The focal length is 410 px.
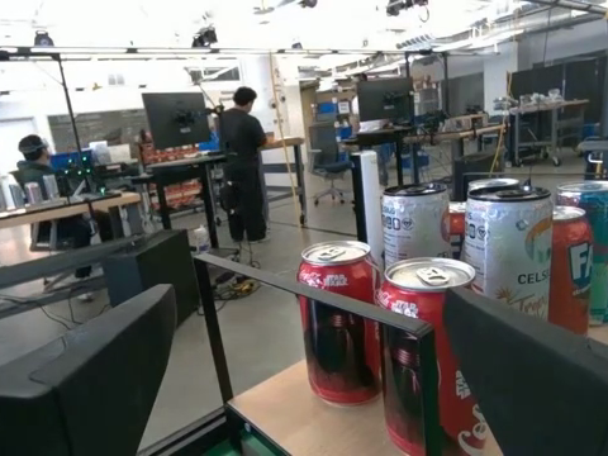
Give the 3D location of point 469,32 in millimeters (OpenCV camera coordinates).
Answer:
(1651, -1968, 4248)

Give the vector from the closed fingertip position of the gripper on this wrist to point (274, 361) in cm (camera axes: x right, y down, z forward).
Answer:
(-14.8, 61.8, 183.6)

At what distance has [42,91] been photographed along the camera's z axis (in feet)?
12.349

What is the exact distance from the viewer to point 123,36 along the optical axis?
3799mm

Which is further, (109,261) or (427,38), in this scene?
(427,38)

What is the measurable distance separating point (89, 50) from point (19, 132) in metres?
1.031

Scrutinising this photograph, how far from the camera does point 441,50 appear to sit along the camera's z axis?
431.9cm

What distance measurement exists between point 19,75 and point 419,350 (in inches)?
183.41

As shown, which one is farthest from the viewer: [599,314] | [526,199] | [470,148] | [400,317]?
[470,148]

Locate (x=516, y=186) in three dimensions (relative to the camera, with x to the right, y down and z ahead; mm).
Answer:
(154, -30, 311)

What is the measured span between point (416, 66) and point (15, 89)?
4004mm

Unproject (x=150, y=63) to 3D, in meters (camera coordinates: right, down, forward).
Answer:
(-1.600, -1.701, 4.142)

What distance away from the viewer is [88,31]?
3.631 metres

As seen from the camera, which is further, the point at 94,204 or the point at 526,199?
the point at 94,204

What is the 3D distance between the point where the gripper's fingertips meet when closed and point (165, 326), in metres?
0.038

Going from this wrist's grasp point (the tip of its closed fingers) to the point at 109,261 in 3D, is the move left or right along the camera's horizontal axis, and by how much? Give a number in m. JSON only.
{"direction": "left", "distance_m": 1.141}

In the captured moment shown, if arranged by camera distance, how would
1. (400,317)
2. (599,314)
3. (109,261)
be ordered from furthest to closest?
(109,261)
(599,314)
(400,317)

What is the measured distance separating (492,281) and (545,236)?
47mm

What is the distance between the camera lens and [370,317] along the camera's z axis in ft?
0.608

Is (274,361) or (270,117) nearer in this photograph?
(274,361)

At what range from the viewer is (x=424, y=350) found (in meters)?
0.180

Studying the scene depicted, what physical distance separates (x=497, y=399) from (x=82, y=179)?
7.844 feet

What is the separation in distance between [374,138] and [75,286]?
2421mm

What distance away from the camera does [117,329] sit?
74mm

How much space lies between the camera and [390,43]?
14.726 feet

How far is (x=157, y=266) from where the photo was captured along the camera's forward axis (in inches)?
95.28

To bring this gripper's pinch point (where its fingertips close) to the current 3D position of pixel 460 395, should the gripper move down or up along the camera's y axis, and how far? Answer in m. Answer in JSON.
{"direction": "down", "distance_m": 0.083}
